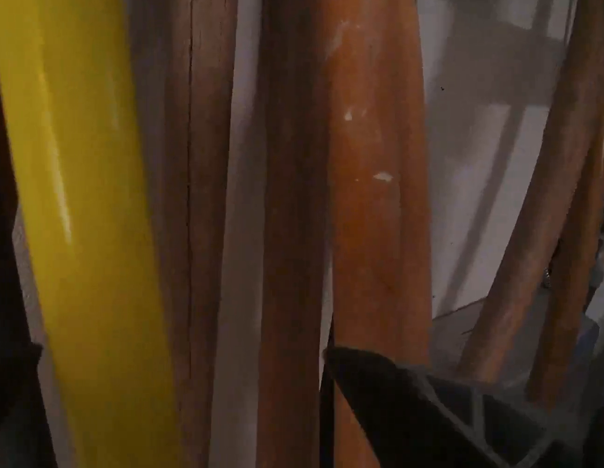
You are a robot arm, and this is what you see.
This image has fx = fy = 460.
Operator: Quick one: depth of the spot at pixel x=397, y=460?
Robot: Approximately 9.1 cm.
Operator: I'm wondering how far the spot at pixel x=397, y=460 is from the spot at pixel x=515, y=115.
Robot: Approximately 54.0 cm.
Operator: Any idea how far the spot at pixel x=243, y=187 is from the spot at pixel x=231, y=416?
Robot: Approximately 21.3 cm.
Operator: Does the spot at pixel x=231, y=416 appear deeper in the image than the spot at pixel x=538, y=233?
Robot: Yes.
Operator: is the spot at pixel x=243, y=187 nearer to camera compared to the spot at pixel x=426, y=426
Robot: No.
Operator: Where along the depth axis is the spot at pixel x=433, y=406, counting from the camera?
Robot: Approximately 8.4 cm.
